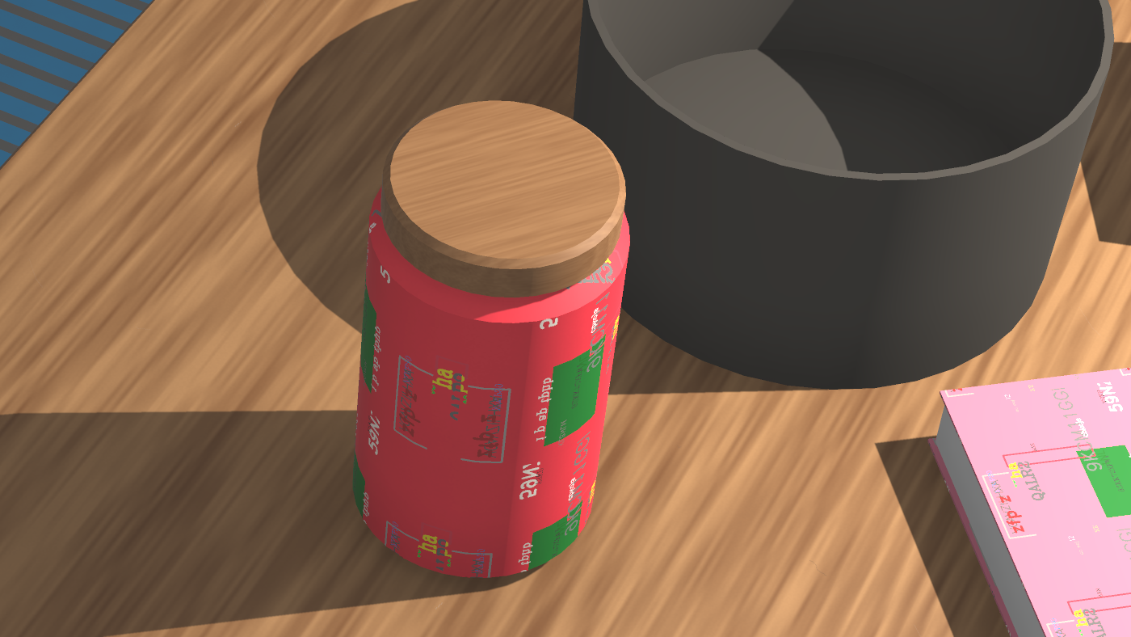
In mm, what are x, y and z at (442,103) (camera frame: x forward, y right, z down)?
(1138, -43, -74)

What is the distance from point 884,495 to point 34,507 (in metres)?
0.263

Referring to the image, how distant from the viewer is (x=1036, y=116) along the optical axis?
111.9 centimetres

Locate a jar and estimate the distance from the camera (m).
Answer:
(488, 337), 0.909 m

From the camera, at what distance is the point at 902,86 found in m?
1.160

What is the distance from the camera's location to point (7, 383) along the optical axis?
1029 millimetres

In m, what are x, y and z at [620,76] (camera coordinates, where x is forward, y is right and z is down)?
(1.017, 0.017, -0.075)

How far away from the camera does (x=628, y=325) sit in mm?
1071

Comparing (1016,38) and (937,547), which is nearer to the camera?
(937,547)

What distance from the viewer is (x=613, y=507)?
101.6 cm

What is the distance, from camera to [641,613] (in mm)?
987

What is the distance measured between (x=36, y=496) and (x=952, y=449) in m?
0.284

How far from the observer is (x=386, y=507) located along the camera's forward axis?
3.206 ft

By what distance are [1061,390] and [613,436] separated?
0.142 meters

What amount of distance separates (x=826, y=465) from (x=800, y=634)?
7.0cm

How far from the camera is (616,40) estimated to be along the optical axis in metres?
1.116

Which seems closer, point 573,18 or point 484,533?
point 484,533

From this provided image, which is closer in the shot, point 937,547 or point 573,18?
point 937,547
